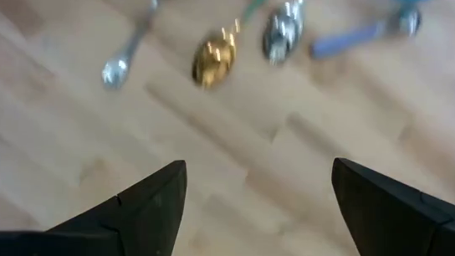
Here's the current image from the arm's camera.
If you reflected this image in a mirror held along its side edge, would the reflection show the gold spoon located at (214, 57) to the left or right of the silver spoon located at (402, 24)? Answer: right
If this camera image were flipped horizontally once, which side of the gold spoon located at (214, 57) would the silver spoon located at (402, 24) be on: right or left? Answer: left
